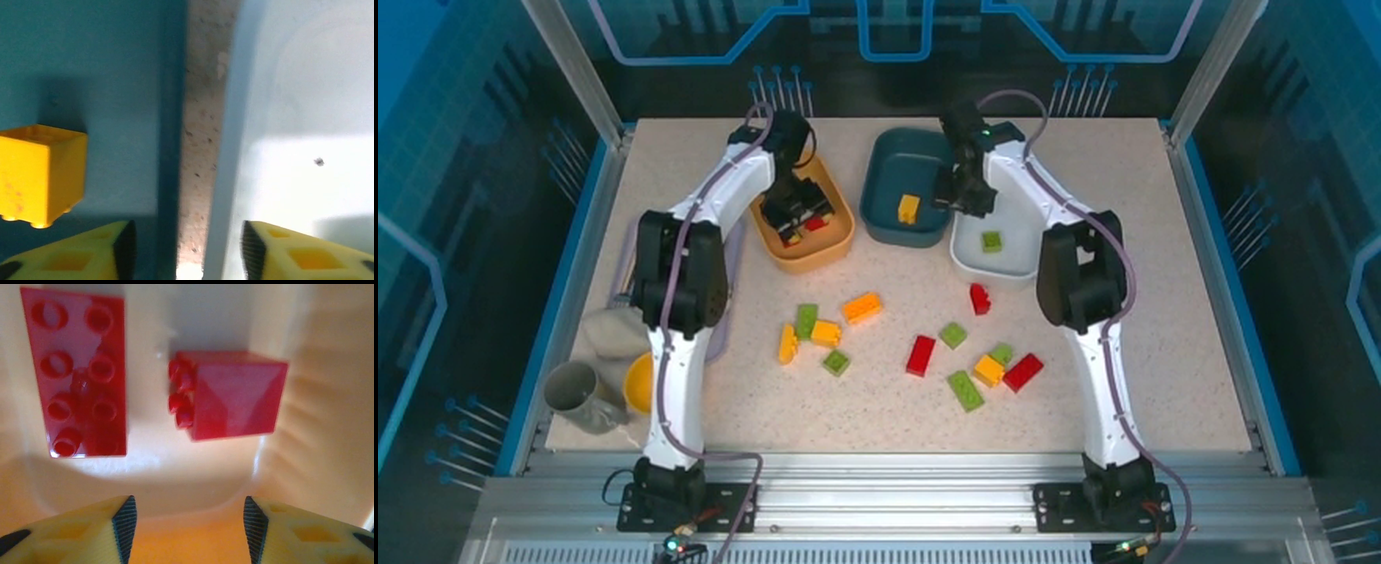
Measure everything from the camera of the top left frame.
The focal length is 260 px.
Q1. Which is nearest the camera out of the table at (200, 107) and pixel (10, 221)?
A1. The table at (200, 107).

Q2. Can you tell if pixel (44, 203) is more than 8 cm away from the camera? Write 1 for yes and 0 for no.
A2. 1

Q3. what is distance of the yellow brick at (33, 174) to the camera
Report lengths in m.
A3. ~0.115 m.

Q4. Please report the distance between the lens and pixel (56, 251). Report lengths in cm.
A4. ~6.8 cm.

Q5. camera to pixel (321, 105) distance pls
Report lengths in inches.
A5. ~4.6 in.

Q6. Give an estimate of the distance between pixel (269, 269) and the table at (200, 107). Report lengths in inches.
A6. ~3.1 in.

